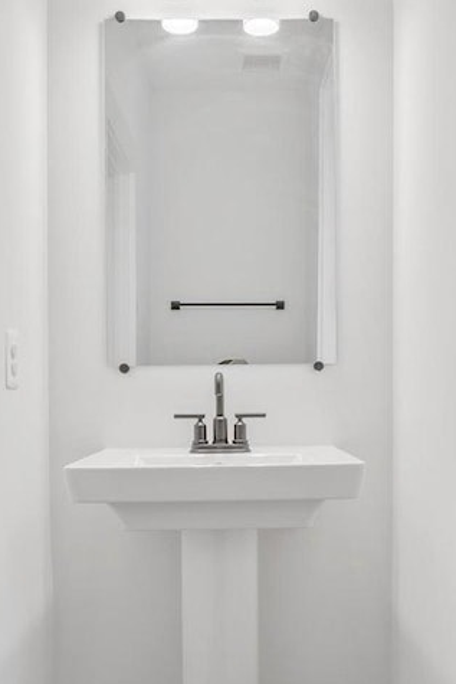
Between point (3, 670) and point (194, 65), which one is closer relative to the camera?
point (3, 670)

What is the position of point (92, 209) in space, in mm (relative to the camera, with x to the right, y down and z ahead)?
(-354, -344, 2006)

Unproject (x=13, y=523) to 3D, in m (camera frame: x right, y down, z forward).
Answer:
(-0.47, 0.40, 1.63)

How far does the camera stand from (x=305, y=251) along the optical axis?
1998 millimetres

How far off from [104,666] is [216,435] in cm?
69

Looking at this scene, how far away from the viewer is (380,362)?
1.97m

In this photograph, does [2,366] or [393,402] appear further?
[393,402]

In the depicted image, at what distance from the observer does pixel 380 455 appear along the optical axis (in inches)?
77.0

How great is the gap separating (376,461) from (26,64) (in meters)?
1.30

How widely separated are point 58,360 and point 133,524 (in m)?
0.58

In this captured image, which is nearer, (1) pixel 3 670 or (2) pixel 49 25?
(1) pixel 3 670

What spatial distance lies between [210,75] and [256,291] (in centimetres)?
58

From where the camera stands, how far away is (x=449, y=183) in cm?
143

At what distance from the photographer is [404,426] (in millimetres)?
1821

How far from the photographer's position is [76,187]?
6.58 feet

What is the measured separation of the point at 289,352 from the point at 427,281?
493 millimetres

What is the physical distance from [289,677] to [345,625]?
0.67 feet

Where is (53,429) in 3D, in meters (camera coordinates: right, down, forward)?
(-0.45, 0.23, 1.96)

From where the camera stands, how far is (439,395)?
4.89ft

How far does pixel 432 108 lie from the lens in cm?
157

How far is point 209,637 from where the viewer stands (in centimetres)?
160
